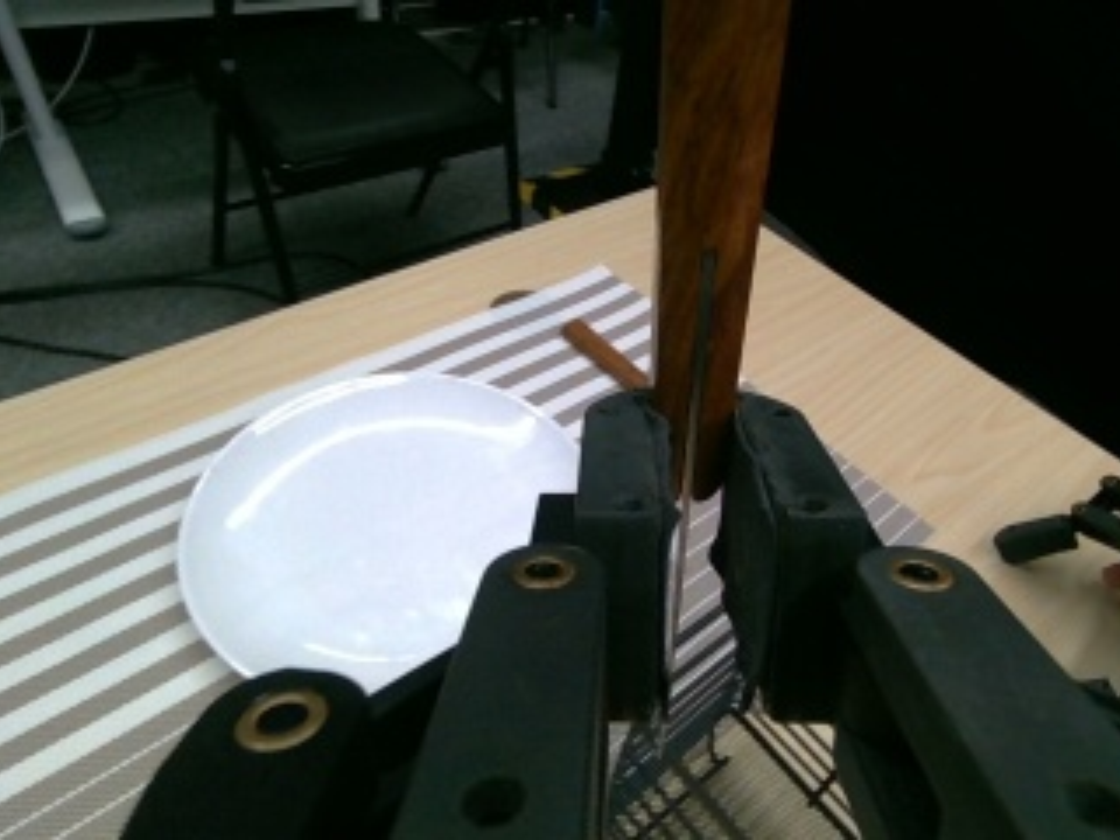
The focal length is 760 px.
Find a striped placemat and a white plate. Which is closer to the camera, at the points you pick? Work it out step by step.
Striped placemat: at (57, 673), depth ≈ 31.4 cm
White plate: at (365, 495), depth ≈ 39.1 cm
Comparison: 31.4 < 39.1
Closer: striped placemat
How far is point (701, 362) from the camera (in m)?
0.09
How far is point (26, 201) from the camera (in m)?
1.53
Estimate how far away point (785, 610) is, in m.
0.08
